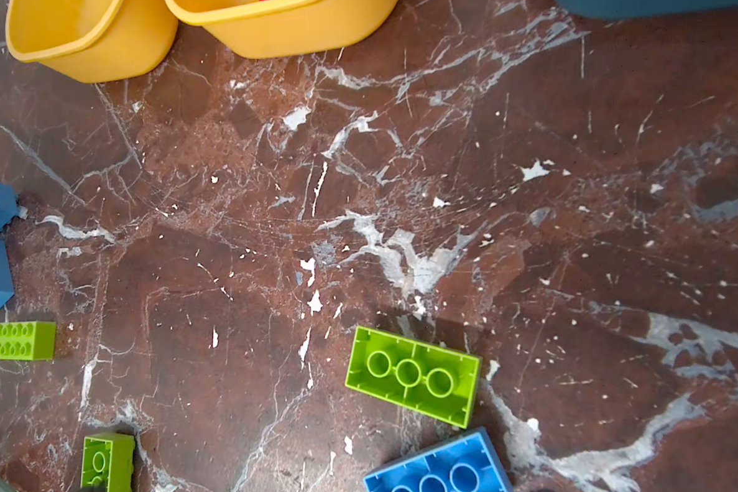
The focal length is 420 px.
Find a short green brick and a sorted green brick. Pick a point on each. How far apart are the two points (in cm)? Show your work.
Short green brick: pixel (23, 340), depth ≈ 37.9 cm
Sorted green brick: pixel (417, 374), depth ≈ 22.0 cm
Difference across the image ≈ 31.4 cm
Depth difference = 37.9 - 22.0 = 15.9 cm
Distance = sqrt(difference across the image^2 + depth difference^2) = sqrt(31.4^2 + 15.9^2) = 35.2 cm
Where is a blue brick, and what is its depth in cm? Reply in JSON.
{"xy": [442, 488], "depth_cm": 20.7}
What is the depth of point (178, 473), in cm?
30.1
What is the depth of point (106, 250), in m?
0.372
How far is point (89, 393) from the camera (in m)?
0.357
